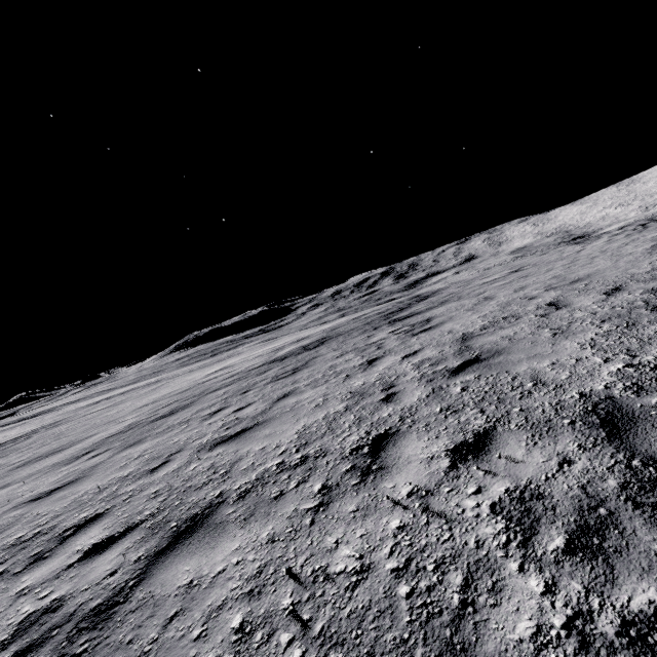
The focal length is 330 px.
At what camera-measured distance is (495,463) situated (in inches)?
109

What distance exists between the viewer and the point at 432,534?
7.48 feet

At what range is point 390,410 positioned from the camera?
4578 mm

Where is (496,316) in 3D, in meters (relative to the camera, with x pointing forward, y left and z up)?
(7.87, -4.02, 0.28)

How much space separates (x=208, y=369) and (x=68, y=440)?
10.3m

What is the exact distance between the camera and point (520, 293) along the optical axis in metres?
9.77

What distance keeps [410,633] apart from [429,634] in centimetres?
10

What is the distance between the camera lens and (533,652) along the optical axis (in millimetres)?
1467

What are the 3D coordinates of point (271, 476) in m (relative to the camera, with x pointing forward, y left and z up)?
(3.89, 0.68, -1.76)

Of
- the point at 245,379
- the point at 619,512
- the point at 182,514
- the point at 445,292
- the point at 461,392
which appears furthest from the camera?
the point at 445,292

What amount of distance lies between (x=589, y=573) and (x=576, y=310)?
564 cm

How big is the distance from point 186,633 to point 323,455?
80.8 inches

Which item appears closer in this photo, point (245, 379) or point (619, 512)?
point (619, 512)

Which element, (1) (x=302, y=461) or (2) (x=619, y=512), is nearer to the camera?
(2) (x=619, y=512)

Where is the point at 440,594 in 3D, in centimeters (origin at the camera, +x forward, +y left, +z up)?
(186, -63, -150)

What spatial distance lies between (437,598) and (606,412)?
2280 mm

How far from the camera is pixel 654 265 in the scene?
7.47m

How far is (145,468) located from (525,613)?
606 centimetres

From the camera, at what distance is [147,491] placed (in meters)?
4.79

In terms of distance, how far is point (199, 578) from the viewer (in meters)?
2.65

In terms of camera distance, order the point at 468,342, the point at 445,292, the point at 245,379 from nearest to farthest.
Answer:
the point at 468,342 < the point at 245,379 < the point at 445,292

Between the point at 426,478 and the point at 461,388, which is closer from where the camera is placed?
the point at 426,478

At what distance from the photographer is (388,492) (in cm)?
288
